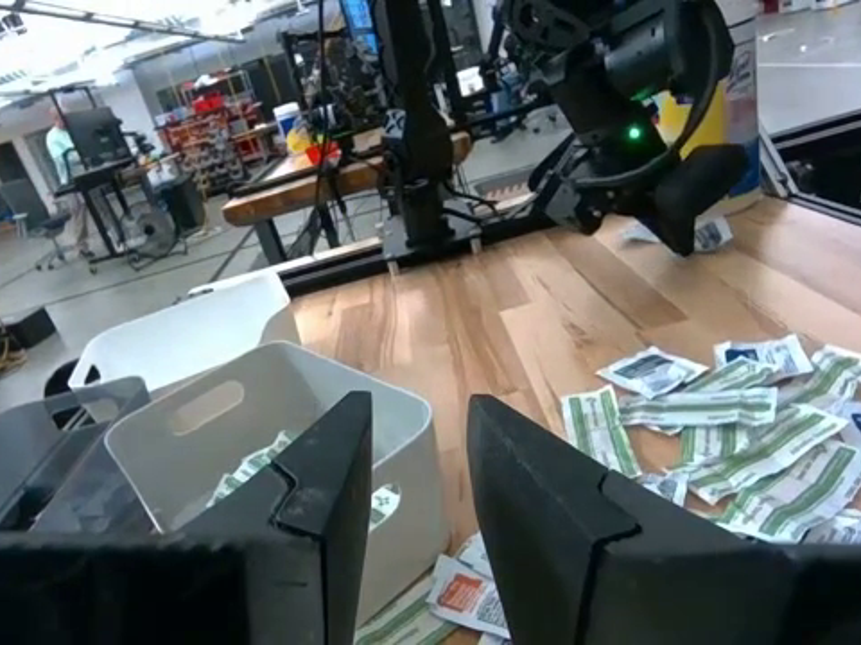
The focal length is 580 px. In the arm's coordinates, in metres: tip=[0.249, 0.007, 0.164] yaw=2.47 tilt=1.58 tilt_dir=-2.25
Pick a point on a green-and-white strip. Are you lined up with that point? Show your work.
Green-and-white strip: pixel (804, 427)
Spot straight below the gripper: below the image
Error right in the image ≈ 0.173 m
Error up in the image ≈ 0.165 m
Image right, in the arm's axes = (cos(yaw), sin(yaw)) = (cos(2.47), sin(2.47)) = (-0.783, 0.622)
Image up, in the arm's axes = (-sin(yaw), cos(yaw)) = (-0.622, -0.783)
Move = error right × image right + error up × image up = 0.173 × (-0.783, 0.622) + 0.165 × (-0.622, -0.783) = (-0.238, -0.022) m
Target = tip + move = (0.249, 0.007) + (-0.238, -0.022) = (0.011, -0.015) m
Distance to move = √((-0.238)² + (-0.022)²) = 0.239 m
Lined up (within 0.02 m)? 0.239 ≥ 0.02, so no
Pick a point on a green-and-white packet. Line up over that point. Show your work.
Green-and-white packet: pixel (804, 495)
Spot straight below the gripper: below the image
Error right in the image ≈ 0.145 m
Error up in the image ≈ 0.124 m
Image right, in the arm's axes = (cos(yaw), sin(yaw)) = (cos(2.47), sin(2.47)) = (-0.783, 0.622)
Image up, in the arm's axes = (-sin(yaw), cos(yaw)) = (-0.622, -0.783)
Move = error right × image right + error up × image up = 0.145 × (-0.783, 0.622) + 0.124 × (-0.622, -0.783) = (-0.191, -0.007) m
Target = tip + move = (0.249, 0.007) + (-0.191, -0.007) = (0.058, 0.000) m
Distance to move = √((-0.191)² + (-0.007)²) = 0.191 m
Already lined up (within 0.02 m)? 0.191 ≥ 0.02, so no
